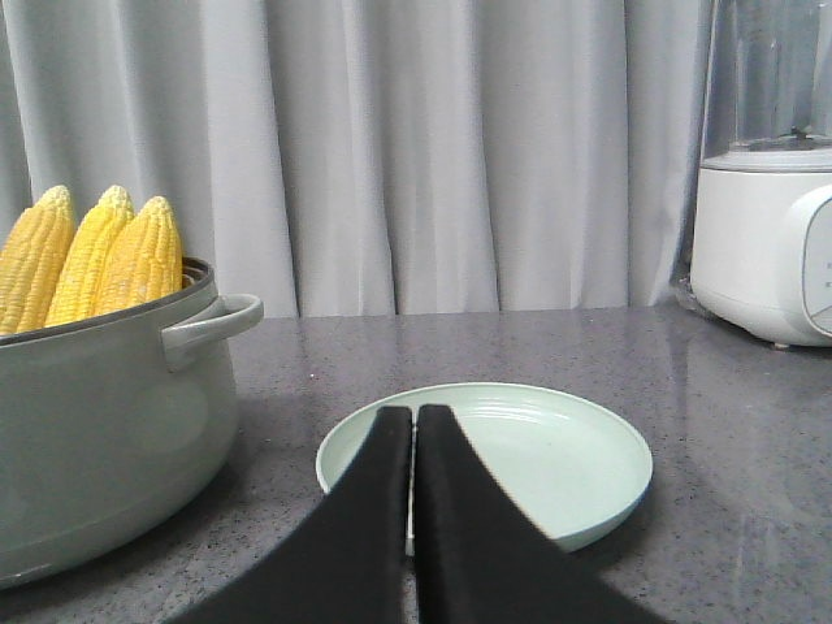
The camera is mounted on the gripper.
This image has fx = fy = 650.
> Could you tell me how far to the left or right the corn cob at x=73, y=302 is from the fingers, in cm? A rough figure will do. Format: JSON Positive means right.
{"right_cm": -21}
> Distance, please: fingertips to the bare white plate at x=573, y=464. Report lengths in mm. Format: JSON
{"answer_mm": 302}
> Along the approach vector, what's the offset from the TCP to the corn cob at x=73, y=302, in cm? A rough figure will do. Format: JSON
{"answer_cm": 28}
